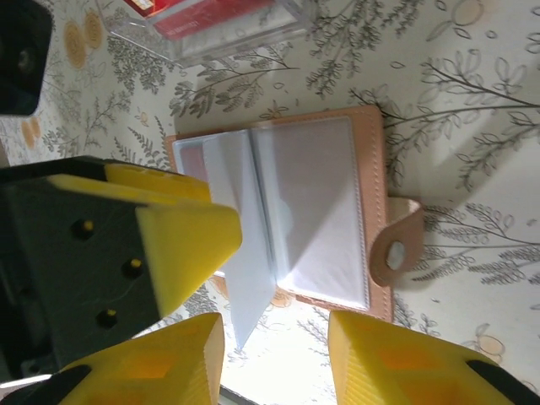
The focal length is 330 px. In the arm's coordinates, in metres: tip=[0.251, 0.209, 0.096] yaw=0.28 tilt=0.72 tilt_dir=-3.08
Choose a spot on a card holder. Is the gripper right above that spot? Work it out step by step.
Card holder: at (329, 240)
Where the gripper would land: (380, 244)
Gap right in the image ≈ -0.025 m
Gap up in the image ≈ -0.005 m
Image right, in the arm's axes = (cos(yaw), sin(yaw)) = (cos(0.28), sin(0.28)) = (0.961, 0.276)
Image up, in the arm's axes = (-sin(yaw), cos(yaw)) = (-0.276, 0.961)
Move = gap right · image right + gap up · image up = -0.025 · (0.961, 0.276) + (-0.005) · (-0.276, 0.961) = (-0.023, -0.012) m
Goal = tip + move = (0.251, 0.209) + (-0.023, -0.012) = (0.228, 0.197) m
Length of the move = √((-0.023)² + (-0.012)²) = 0.026 m
Lined up (within 0.02 m)? 0.026 ≥ 0.02, so no
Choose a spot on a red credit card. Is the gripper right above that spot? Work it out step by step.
Red credit card: at (179, 18)
Where the gripper would land: (380, 244)
Gap right in the image ≈ -0.120 m
Gap up in the image ≈ 0.107 m
Image right, in the arm's axes = (cos(yaw), sin(yaw)) = (cos(0.28), sin(0.28)) = (0.961, 0.276)
Image up, in the arm's axes = (-sin(yaw), cos(yaw)) = (-0.276, 0.961)
Move = gap right · image right + gap up · image up = -0.120 · (0.961, 0.276) + 0.107 · (-0.276, 0.961) = (-0.145, 0.070) m
Goal = tip + move = (0.251, 0.209) + (-0.145, 0.070) = (0.106, 0.279) m
Length of the move = √((-0.145)² + 0.070²) = 0.161 m
Lined up (within 0.02 m)? 0.161 ≥ 0.02, so no
